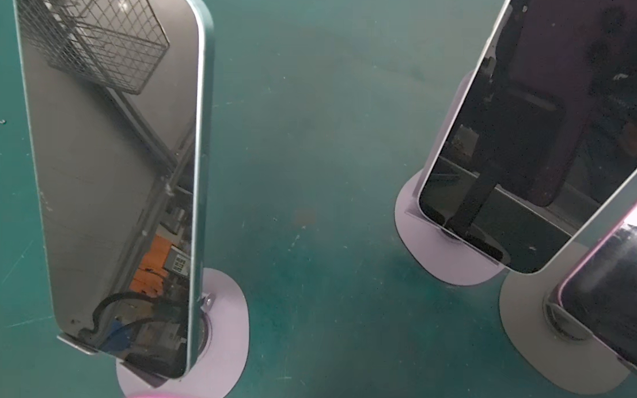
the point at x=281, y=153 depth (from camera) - 29.4 centimeters
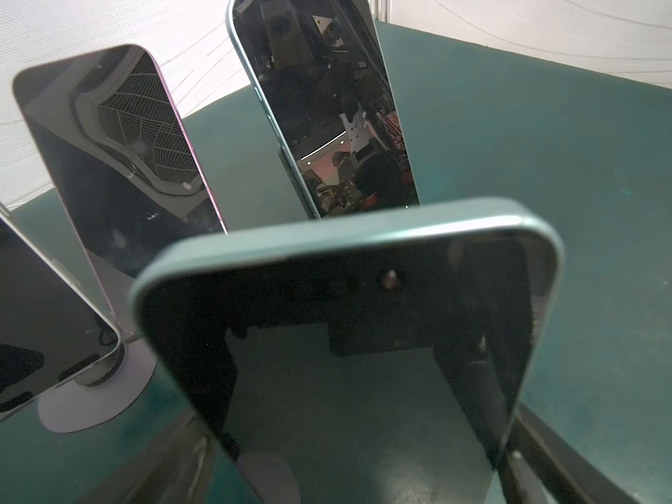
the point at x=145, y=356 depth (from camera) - 22.6 centimeters
